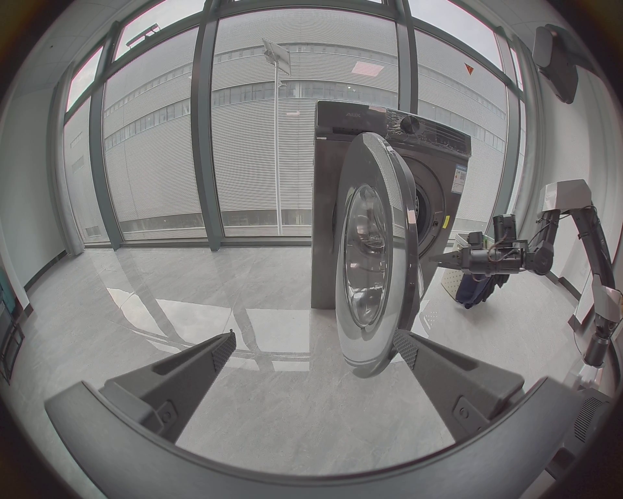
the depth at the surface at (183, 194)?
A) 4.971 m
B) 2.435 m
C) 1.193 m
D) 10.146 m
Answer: C
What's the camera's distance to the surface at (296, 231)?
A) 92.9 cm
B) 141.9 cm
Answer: B
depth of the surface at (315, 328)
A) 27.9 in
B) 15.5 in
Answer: A
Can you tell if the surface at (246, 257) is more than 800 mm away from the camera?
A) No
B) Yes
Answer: B
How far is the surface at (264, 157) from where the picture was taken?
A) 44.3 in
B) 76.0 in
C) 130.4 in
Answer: A
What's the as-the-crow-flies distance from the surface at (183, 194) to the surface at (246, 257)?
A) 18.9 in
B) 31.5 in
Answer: B
